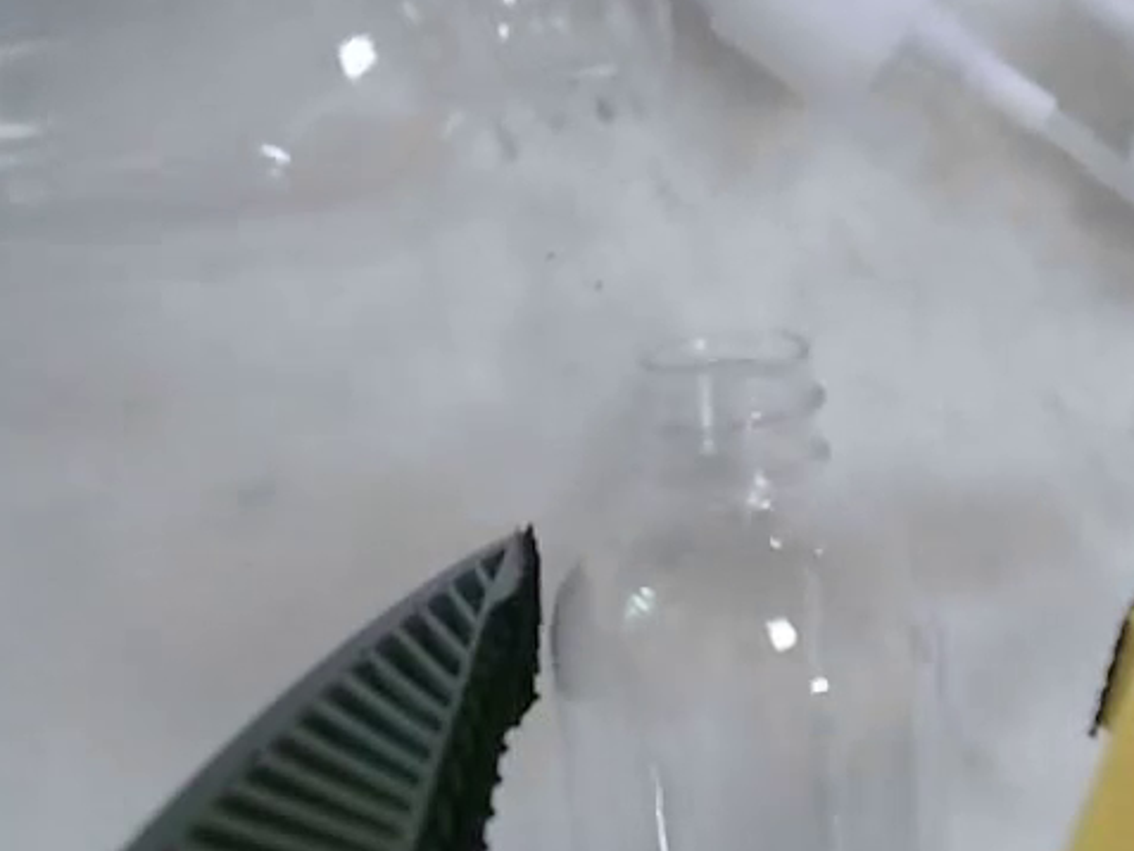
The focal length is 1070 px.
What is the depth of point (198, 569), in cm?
14.7
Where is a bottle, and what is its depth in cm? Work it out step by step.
Location: (738, 676)
Opposite edges: (557, 676), (917, 640)
Span in the image = √((917 - 557)² + (676 - 640)²) = 362 px
Physical span ≈ 4.6 cm
Depth = focal length × physical span / span in the image = 1070 × 4.6 / 362 = 13.6 cm
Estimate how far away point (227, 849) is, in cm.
8.1
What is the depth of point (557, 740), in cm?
14.5
